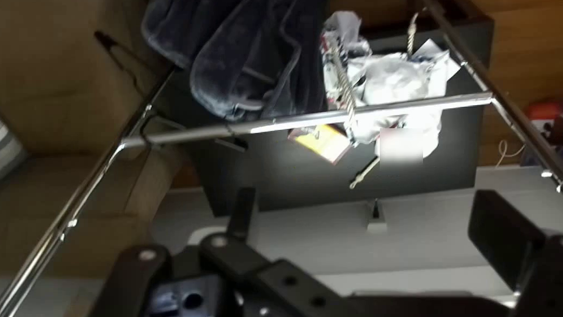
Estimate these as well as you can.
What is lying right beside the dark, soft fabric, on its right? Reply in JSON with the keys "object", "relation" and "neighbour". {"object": "pile of crinkled white plastic", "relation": "next to", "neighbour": "dark fabric"}
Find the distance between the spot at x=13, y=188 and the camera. about 1.190 m
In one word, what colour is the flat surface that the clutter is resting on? Black
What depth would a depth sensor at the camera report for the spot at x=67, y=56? about 1.075 m
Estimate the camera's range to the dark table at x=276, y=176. about 1.456 m
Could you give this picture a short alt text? Cluttered dark surface seen past metal bars
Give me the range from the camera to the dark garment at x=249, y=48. about 0.950 m
